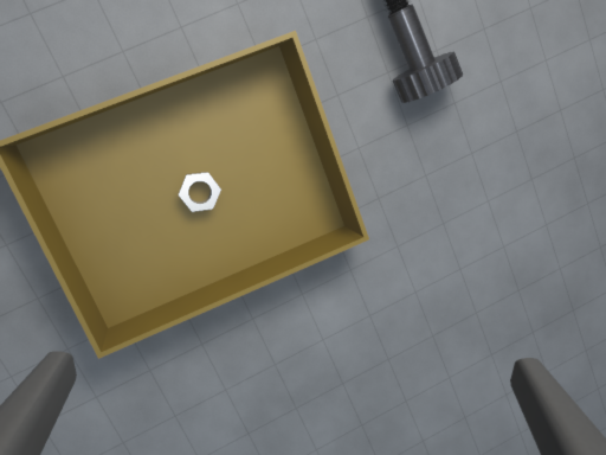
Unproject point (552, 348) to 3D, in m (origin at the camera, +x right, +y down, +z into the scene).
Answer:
(0.226, 0.110, 0.520)

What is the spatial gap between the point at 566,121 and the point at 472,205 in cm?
10.7

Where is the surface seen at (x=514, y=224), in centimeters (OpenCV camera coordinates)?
(18.0, -0.3, 48.9)

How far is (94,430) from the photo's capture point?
43.6 centimetres

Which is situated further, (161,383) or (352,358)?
(352,358)

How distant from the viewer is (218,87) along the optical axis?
0.41 metres

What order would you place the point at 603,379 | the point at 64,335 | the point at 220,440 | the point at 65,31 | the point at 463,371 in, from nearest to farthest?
1. the point at 65,31
2. the point at 64,335
3. the point at 220,440
4. the point at 463,371
5. the point at 603,379

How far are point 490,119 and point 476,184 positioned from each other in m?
0.05

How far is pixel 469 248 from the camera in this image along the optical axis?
483 mm

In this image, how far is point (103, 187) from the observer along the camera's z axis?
0.40 metres

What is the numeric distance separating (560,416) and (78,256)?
1.227 feet

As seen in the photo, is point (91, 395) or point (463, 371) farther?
point (463, 371)

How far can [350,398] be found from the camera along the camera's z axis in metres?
0.48

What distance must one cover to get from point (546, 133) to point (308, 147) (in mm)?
206

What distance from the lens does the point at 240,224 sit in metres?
0.43

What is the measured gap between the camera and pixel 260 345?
45.5 cm

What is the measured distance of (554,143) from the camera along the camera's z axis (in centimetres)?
48.4
